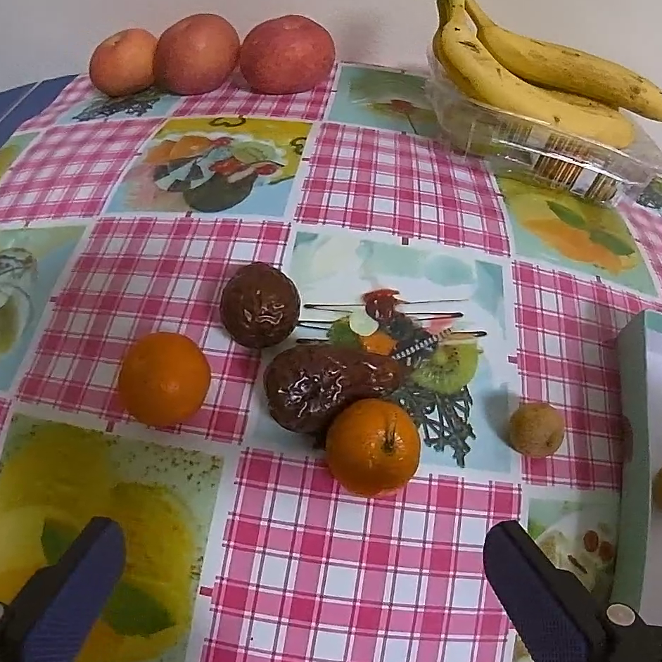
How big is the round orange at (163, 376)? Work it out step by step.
True size ≈ 3.7 cm
Opposite edges: (163, 332), (163, 425)
Apparent size = 425 - 332 = 93 px
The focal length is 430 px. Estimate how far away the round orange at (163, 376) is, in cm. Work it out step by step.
Distance = focal length · true size / apparent size = 430 · 3.7 / 93 = 17.1 cm
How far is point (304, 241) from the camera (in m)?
0.22
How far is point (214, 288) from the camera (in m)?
0.21
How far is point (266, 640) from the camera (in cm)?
14.6
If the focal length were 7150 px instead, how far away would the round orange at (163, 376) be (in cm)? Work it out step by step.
Distance = focal length · true size / apparent size = 7150 · 3.7 / 93 = 284.5 cm
